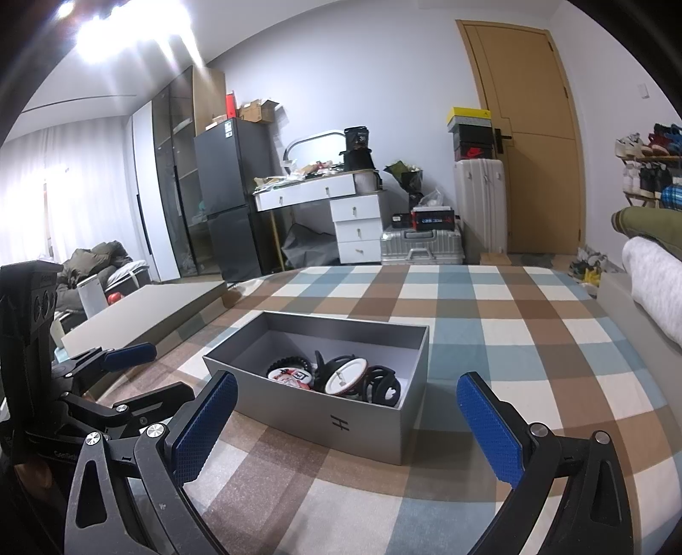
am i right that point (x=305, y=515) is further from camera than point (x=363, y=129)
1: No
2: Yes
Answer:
1
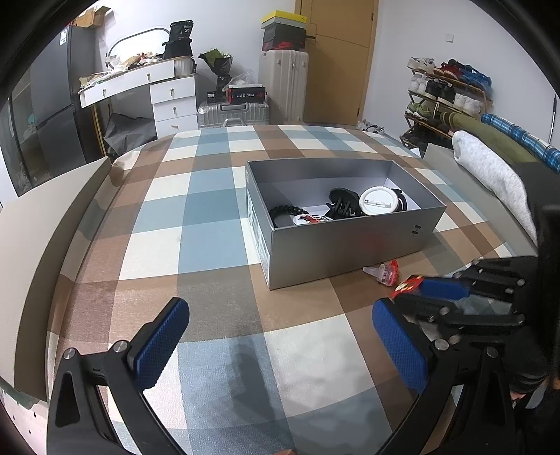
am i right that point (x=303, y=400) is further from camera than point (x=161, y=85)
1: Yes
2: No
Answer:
2
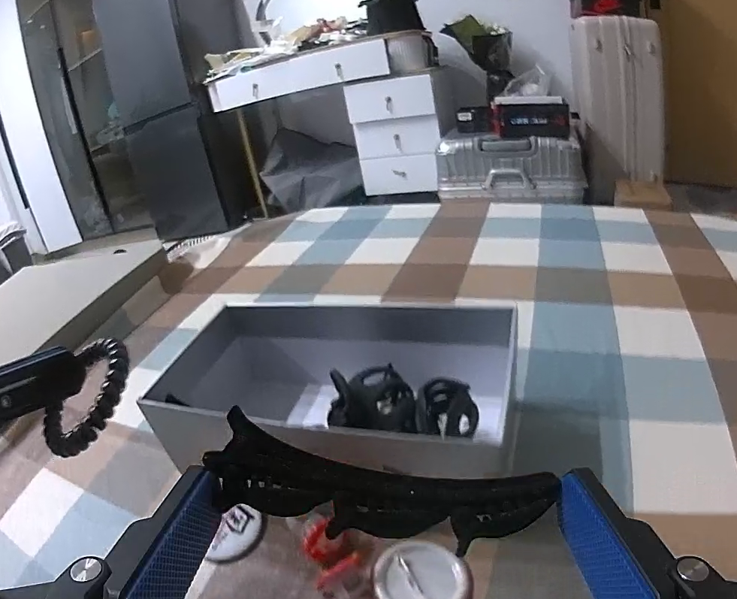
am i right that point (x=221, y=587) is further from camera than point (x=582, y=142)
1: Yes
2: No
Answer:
2
